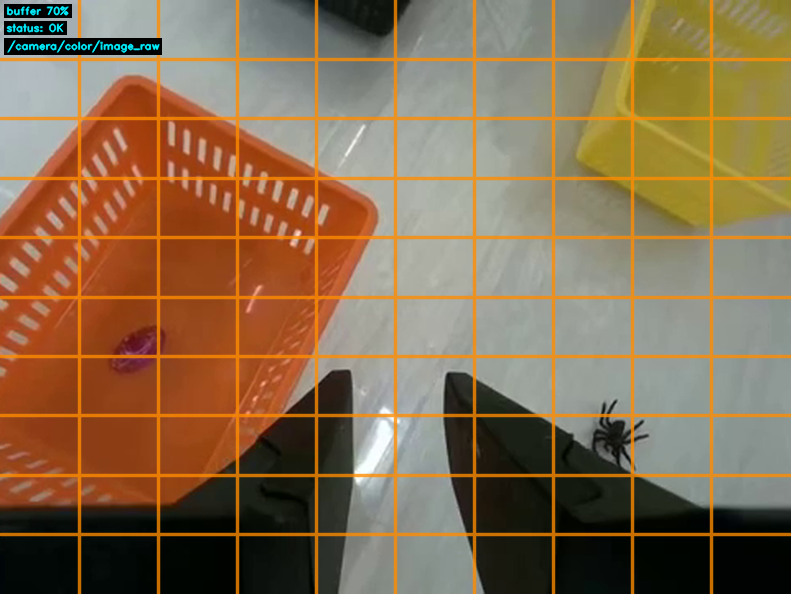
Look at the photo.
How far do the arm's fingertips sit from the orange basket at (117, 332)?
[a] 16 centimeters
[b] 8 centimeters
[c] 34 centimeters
a
